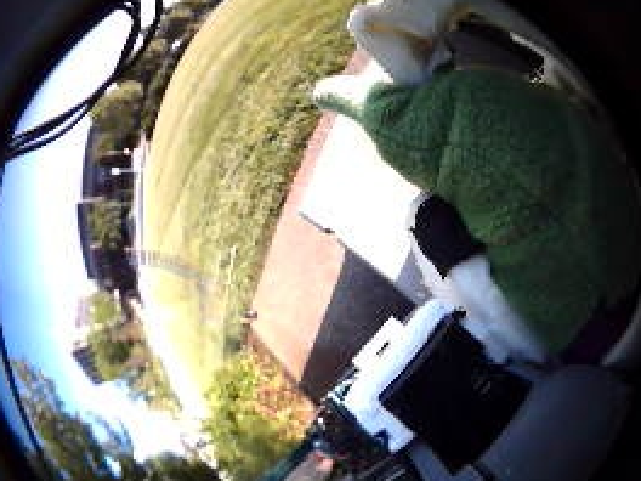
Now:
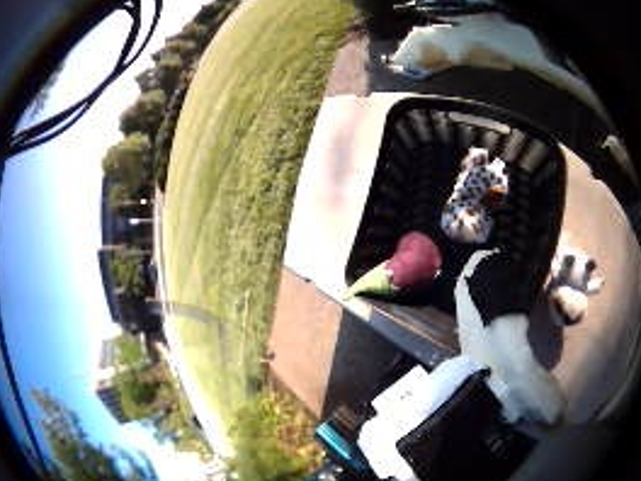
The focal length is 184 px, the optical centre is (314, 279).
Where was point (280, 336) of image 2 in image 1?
[264, 296]
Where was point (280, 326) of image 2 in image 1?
[265, 286]
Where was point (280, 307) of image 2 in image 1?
[268, 266]
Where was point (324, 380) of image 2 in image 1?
[306, 342]
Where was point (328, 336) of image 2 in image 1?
[319, 298]
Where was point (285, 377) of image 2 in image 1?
[265, 339]
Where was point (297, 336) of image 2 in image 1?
[284, 297]
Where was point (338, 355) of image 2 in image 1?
[326, 317]
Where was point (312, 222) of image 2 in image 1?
[344, 167]
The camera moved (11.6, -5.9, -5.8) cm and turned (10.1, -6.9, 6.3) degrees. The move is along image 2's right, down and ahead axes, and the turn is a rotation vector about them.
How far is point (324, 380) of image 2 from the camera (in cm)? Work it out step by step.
Match in image 1: (306, 342)
Lens distortion: too large to triangulate
Depth ≈ 142.9 cm
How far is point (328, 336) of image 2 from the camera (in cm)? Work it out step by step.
Match in image 1: (319, 298)
Lens distortion: small
Without the rotation = (319, 298) rotated by (-10.1, 6.9, -6.3) degrees = (346, 330)
Disparity in x = 346 - 328 = 18 px
Pixels from centre = 346 - 314 = 32 px
Depth = (focal length · move right - pixels from centre · move ahead) / disparity = (184 · 11.6 - 32 · (-5.8)) / 18 = (2134.4 - (-185.6)) / 18 = 2320 / 18 = 128.9 cm
